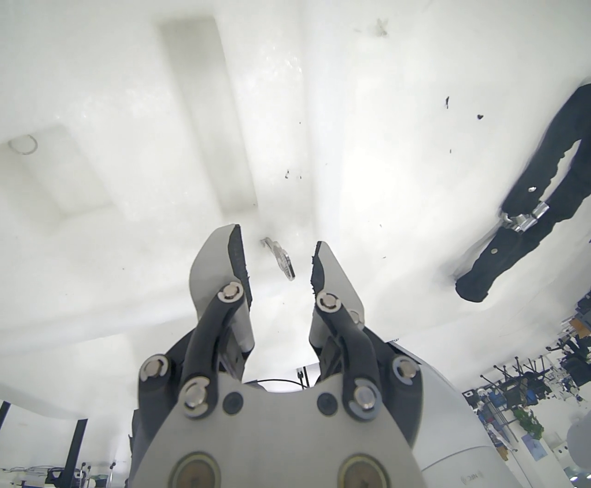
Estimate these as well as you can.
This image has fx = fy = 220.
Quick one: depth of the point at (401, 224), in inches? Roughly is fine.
Around 8 inches.
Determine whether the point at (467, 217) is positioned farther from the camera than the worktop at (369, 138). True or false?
True.
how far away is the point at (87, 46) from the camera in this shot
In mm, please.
Estimated at 70 millimetres.
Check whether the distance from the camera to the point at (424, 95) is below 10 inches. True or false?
True.
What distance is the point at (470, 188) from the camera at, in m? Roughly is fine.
0.20 metres or so.
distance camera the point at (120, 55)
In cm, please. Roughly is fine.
Depth: 7 centimetres.
